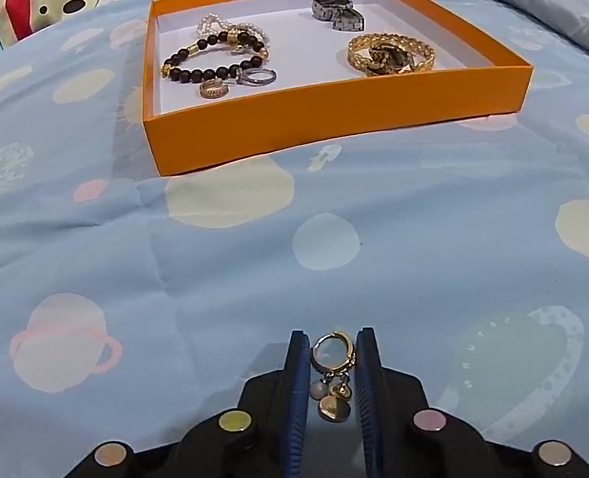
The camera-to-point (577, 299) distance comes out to 13.0 cm.
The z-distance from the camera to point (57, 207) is 17.5 cm.
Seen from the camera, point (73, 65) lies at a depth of 27.8 cm.
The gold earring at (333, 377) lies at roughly 11.8 cm from the camera.
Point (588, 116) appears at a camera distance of 21.0 cm.
